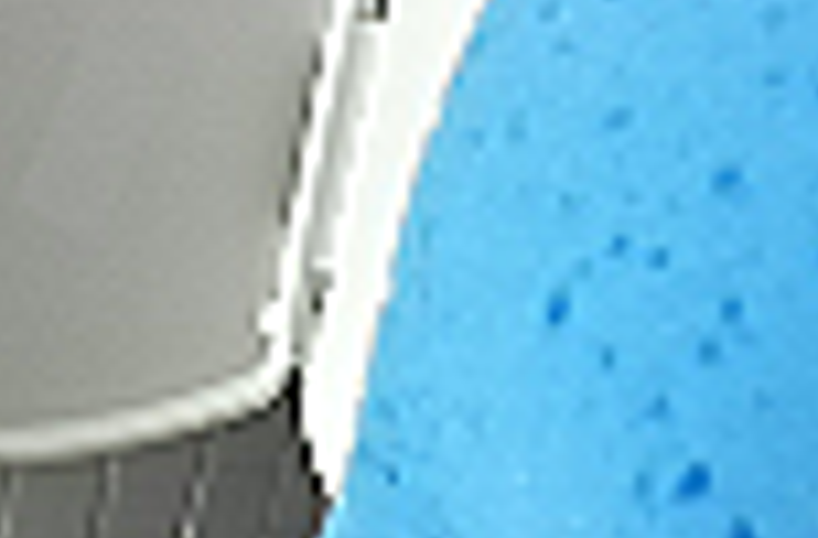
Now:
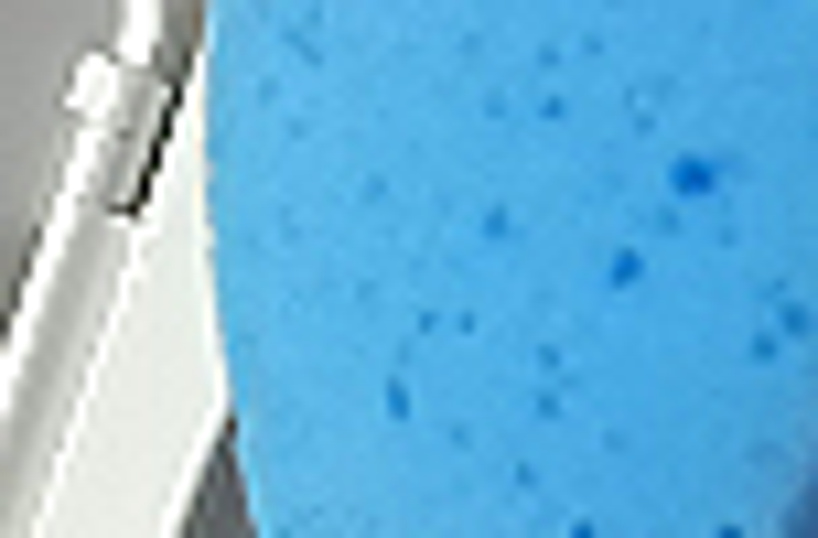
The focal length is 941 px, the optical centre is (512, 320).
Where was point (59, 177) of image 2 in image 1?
[329, 19]
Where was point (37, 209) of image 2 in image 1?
[315, 30]
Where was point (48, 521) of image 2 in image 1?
[343, 222]
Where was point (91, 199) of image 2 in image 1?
[347, 15]
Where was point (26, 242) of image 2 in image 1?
[310, 51]
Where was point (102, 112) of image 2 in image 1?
out of view
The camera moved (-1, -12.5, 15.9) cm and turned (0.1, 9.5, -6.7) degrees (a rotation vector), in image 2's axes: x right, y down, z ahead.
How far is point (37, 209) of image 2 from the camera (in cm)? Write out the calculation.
Same point in image 1: (315, 30)
Lens distortion: small
Without the rotation = (315, 30) rotated by (-0.1, -9.5, 6.7) degrees = (183, -13)
Disparity in y = -13 - 209 = -222 px
Pixels from centre = -13 - 320 = -333 px
Depth = (focal length · move down - pixels from centre · move ahead) / disparity = (941 · (-12.5) - (-333) · 15.9) / (-222) = (-11762.5 - (-5294.7)) / (-222) = -6467.8 / (-222) = 29.1 cm
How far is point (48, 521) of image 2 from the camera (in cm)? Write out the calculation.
Same point in image 1: (343, 222)
Lens distortion: small
Without the rotation = (343, 222) rotated by (-0.1, -9.5, 6.7) degrees = (189, 190)
Disparity in y = 190 - 521 = -331 px
Pixels from centre = 190 - 320 = -130 px
Depth = (focal length · move down - pixels from centre · move ahead) / disparity = (941 · (-12.5) - (-130) · 15.9) / (-331) = (-11762.5 - (-2067)) / (-331) = -9695.5 / (-331) = 29.3 cm
